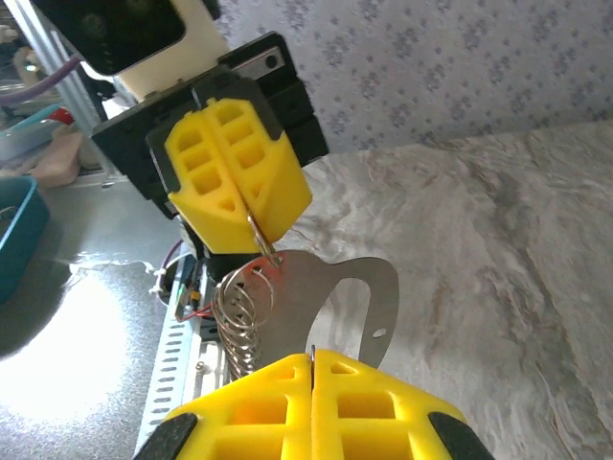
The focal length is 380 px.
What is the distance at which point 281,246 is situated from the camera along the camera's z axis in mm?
529

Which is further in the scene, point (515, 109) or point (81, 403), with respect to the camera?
point (515, 109)

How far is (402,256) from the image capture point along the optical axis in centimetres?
49.4

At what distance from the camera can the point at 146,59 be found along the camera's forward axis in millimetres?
154

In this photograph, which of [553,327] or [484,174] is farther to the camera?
[484,174]

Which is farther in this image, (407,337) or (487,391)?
(407,337)

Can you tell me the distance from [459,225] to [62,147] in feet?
2.48

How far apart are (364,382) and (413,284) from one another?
405mm

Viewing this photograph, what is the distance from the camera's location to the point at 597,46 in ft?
2.11

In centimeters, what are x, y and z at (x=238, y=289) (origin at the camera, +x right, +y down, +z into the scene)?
(-2.6, 2.2, 14.0)

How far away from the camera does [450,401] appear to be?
358mm

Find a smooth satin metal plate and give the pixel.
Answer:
[329, 289]

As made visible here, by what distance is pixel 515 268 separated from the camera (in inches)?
18.16

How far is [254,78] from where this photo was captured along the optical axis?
0.18 meters

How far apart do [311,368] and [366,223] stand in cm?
47.3

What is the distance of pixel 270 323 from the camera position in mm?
149

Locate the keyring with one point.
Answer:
(239, 321)

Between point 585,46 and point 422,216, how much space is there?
44.4cm

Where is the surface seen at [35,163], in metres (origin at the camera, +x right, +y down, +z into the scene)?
(-0.532, -0.131, 0.725)
